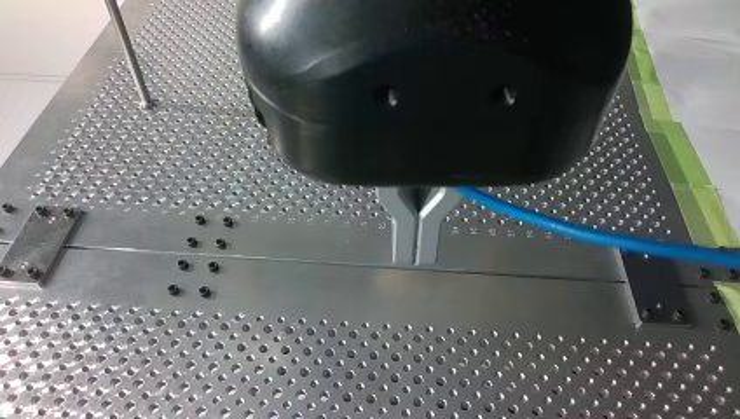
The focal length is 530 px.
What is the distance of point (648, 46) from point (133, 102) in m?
0.763

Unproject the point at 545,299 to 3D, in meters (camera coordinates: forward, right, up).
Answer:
(0.521, 0.166, -0.072)

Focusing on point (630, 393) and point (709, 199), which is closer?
point (630, 393)

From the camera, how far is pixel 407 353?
0.480m

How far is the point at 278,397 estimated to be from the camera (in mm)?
456

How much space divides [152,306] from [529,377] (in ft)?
1.162

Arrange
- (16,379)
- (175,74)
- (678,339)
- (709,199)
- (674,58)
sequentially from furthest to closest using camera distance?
(674,58) → (175,74) → (709,199) → (678,339) → (16,379)

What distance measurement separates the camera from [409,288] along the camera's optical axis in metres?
0.525

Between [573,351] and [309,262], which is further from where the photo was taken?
[309,262]

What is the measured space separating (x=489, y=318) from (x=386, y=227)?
0.148 metres

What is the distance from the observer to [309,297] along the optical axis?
51.6 centimetres

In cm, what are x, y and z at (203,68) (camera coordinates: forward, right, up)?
(76.2, -24.7, 22.5)

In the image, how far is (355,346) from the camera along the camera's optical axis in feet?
1.584

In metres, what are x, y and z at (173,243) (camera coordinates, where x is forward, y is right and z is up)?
(0.556, -0.212, -0.018)

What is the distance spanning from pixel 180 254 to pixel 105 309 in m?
0.086

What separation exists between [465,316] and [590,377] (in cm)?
12.0

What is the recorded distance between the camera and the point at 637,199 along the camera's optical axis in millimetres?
611

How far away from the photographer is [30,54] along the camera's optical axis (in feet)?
5.700

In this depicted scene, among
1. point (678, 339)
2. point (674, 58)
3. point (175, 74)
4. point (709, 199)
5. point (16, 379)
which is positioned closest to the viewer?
point (16, 379)

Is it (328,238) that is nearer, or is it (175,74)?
(328,238)

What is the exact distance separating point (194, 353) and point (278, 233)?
0.152 metres

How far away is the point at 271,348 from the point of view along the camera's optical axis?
0.480 metres

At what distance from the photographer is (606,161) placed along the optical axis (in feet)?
2.139
